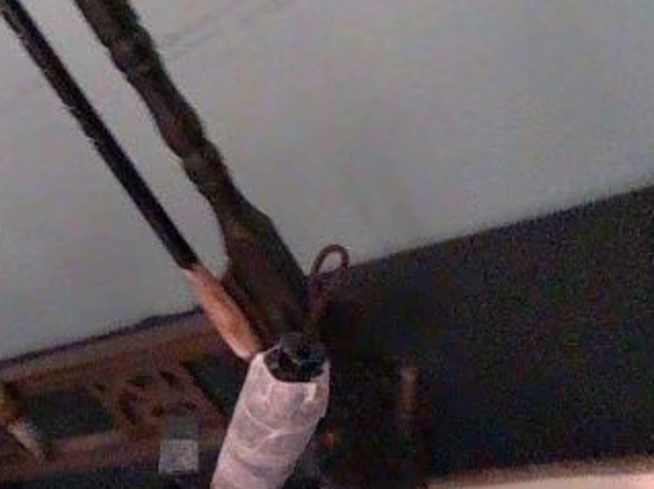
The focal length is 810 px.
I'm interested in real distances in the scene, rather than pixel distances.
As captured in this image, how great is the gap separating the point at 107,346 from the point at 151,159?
0.553ft

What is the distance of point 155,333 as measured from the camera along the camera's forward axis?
295 mm

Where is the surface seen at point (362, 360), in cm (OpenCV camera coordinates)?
(1.2, 4.2, 30.7)

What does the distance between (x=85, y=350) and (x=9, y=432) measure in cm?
7.5

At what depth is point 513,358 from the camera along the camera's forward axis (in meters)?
0.359

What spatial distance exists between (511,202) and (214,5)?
0.583 ft

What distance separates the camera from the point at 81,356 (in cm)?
30.9

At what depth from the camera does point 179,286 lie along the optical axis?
0.507 meters

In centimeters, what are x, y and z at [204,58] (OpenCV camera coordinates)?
(-6.2, -9.4, 40.1)

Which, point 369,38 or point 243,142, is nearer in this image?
point 369,38

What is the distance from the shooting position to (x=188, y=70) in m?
0.407

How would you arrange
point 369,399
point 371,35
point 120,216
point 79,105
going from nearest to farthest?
point 79,105
point 369,399
point 371,35
point 120,216

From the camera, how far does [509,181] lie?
1.371ft

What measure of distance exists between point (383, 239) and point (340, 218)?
2.6cm

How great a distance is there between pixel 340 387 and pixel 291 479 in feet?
0.433

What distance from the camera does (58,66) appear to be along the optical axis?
215mm

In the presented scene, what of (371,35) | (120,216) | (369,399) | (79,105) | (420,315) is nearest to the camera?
(79,105)

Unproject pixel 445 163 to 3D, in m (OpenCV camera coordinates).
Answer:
(0.058, -0.041, 0.417)

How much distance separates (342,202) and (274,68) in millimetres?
86

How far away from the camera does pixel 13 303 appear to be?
0.549m

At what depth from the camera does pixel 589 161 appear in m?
0.403

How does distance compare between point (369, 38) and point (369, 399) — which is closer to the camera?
point (369, 399)

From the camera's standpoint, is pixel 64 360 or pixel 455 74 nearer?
pixel 64 360
